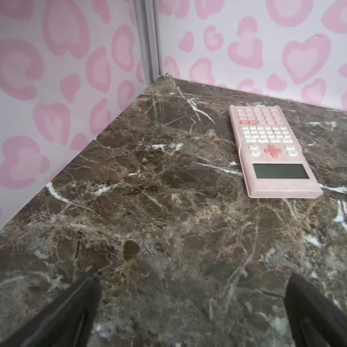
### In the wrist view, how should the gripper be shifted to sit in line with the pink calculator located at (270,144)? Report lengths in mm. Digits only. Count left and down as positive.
-105, -2

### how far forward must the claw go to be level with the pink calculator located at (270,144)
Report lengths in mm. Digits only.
185

